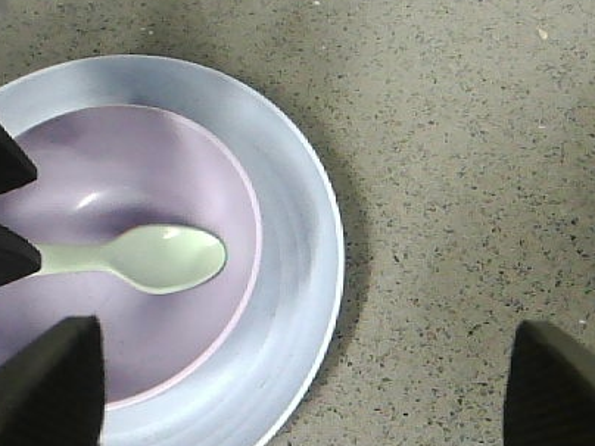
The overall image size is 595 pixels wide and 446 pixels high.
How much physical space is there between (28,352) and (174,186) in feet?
0.854

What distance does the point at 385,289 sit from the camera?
0.352m

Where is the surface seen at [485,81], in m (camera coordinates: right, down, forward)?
(0.104, -0.078, 0.397)

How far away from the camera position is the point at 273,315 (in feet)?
1.118

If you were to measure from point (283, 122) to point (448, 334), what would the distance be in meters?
0.129

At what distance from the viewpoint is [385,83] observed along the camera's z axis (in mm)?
401

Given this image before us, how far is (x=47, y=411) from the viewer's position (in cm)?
9.5

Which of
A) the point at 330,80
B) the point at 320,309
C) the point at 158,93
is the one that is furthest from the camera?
the point at 330,80

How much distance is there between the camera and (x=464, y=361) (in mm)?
336

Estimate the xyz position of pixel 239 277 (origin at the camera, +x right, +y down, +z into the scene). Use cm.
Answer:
(-2.5, 2.4, 31.9)

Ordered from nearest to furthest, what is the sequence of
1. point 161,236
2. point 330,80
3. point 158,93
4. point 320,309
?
point 320,309, point 161,236, point 158,93, point 330,80

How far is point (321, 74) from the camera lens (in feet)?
1.330

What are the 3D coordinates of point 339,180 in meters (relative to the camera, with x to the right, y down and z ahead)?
(0.022, -0.022, 0.378)

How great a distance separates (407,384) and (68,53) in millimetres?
265

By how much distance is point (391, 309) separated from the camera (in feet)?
1.142

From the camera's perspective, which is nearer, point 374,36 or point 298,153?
point 298,153

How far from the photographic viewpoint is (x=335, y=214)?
0.336 metres

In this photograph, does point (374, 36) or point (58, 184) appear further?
point (374, 36)

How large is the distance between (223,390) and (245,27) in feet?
0.695

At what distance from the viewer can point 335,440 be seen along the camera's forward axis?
0.325 meters

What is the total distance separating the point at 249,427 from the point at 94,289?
3.95 inches

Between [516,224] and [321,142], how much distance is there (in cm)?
10.9
